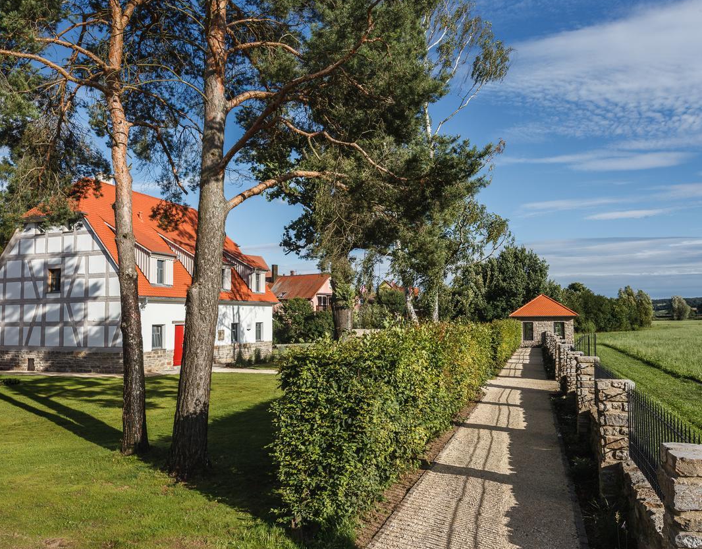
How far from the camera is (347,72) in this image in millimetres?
8877

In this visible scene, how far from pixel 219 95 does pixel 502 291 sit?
37578 mm

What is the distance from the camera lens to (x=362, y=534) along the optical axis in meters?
5.82

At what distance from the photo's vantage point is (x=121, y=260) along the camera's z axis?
955 centimetres

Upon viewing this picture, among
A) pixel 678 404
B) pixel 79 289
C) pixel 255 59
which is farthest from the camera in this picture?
pixel 79 289

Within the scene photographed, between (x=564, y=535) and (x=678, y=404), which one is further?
(x=678, y=404)

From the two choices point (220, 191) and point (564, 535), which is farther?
point (220, 191)

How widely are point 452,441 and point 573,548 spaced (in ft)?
15.2

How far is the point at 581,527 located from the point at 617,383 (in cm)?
204

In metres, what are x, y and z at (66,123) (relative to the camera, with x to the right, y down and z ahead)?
(-5.67, -3.01, 10.21)

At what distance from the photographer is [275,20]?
9.57 m

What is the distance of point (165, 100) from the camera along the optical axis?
10974mm

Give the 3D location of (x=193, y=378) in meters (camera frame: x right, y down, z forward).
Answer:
(-2.48, 1.65, 8.07)

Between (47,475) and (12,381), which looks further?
(12,381)

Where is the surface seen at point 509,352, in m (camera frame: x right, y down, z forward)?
(8.81, 4.34, 28.32)

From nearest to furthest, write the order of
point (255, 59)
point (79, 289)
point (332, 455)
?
1. point (332, 455)
2. point (255, 59)
3. point (79, 289)

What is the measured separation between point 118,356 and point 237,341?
25.0 feet

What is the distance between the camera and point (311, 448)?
18.0 ft

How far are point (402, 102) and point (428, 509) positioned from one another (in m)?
6.91

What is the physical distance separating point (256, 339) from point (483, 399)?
692 inches

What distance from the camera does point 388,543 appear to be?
5.52m

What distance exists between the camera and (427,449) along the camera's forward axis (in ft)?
30.7

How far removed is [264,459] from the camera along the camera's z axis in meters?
8.75
